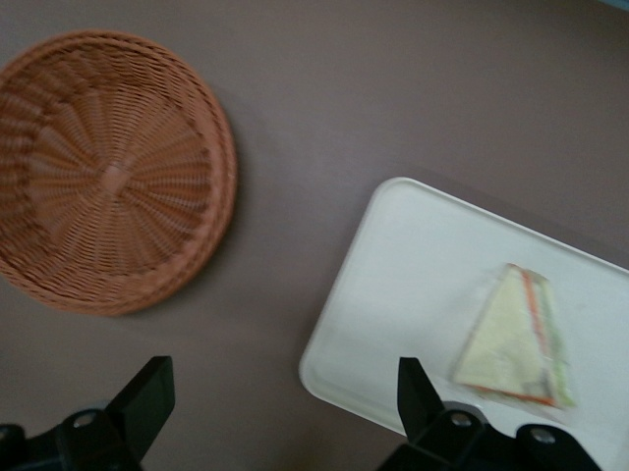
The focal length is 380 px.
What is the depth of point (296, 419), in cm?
43.8
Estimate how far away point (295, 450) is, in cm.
43.8
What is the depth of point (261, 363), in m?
0.438
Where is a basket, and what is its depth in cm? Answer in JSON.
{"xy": [119, 157], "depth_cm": 43.1}
